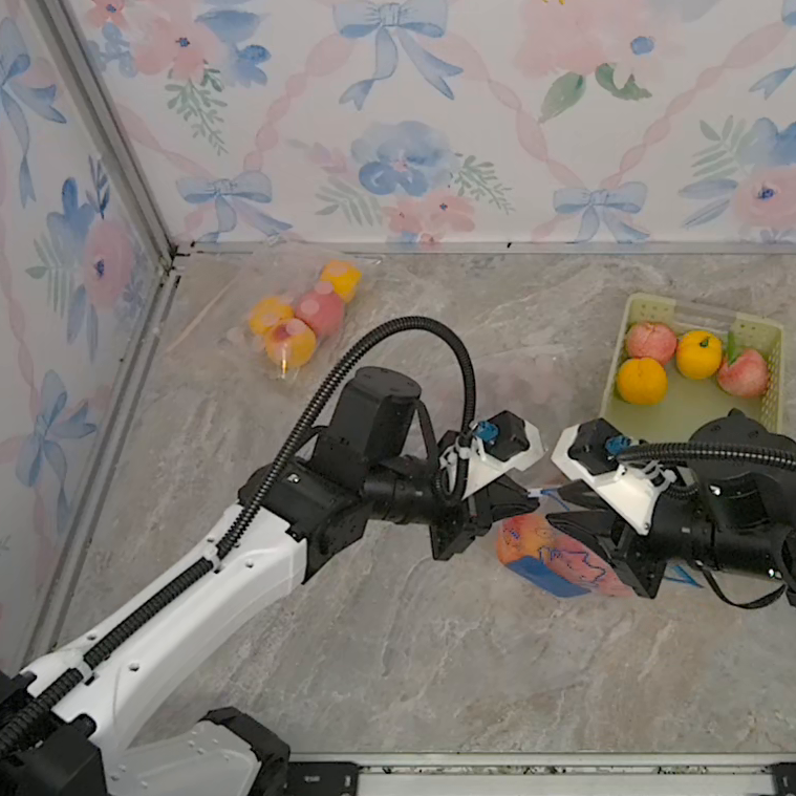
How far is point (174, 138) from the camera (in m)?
1.106
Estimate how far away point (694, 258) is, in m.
1.217
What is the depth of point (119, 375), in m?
1.139
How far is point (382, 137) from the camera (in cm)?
111.1
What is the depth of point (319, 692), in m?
0.823
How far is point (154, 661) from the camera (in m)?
0.455
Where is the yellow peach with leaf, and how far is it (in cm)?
(698, 355), 104.0 cm
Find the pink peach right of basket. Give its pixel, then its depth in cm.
(746, 377), 100.7 cm
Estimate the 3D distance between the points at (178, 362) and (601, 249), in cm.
65.4
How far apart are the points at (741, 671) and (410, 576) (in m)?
0.376
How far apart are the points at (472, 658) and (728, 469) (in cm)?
46.7
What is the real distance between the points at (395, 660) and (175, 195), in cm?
75.2
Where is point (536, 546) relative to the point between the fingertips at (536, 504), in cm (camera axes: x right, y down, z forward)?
0.2, 5.2, 4.5
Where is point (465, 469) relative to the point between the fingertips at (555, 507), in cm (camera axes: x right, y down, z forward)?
-7.7, -4.0, -4.0
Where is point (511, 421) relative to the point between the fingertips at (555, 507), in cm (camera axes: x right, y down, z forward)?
-3.9, -7.9, -3.7
